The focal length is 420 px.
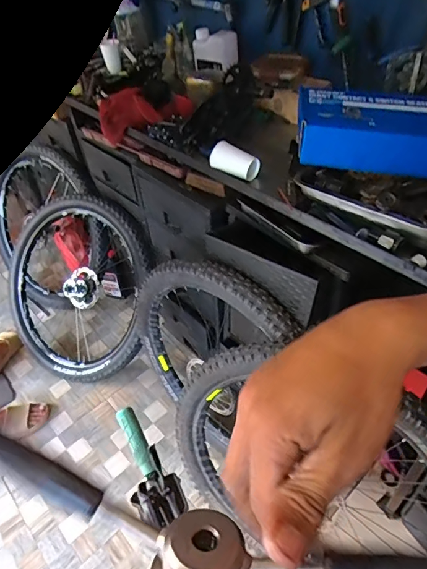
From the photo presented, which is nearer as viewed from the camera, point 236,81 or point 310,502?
point 310,502

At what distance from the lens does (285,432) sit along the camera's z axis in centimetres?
21.0

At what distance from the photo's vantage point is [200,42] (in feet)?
3.86

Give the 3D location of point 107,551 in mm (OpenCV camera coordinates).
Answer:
(-294, 746, 1159)

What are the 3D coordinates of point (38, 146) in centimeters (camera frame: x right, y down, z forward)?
(-68.4, -53.9, 162.1)

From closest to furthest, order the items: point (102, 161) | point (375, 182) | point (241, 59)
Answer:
1. point (375, 182)
2. point (241, 59)
3. point (102, 161)

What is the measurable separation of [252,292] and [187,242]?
39.7cm

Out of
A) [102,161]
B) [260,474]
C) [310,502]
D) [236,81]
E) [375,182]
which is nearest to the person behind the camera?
[310,502]

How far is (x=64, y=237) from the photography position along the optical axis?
1.79 metres

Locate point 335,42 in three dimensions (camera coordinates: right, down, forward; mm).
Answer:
(282, -560, 962)

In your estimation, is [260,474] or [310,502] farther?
[260,474]

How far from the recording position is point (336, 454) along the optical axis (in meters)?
0.20

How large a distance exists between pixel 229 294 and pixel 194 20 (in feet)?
2.84

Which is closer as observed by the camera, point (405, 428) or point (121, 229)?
point (405, 428)

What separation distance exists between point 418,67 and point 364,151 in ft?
0.88

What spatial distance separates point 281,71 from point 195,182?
352 mm

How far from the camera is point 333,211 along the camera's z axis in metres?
0.79

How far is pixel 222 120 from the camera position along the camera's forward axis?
1.02m

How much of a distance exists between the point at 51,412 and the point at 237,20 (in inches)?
54.80

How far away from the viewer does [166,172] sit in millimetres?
1158

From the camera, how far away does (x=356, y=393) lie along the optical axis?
0.695ft

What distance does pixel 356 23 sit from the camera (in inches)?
35.81

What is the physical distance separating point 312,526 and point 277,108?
1.10 metres
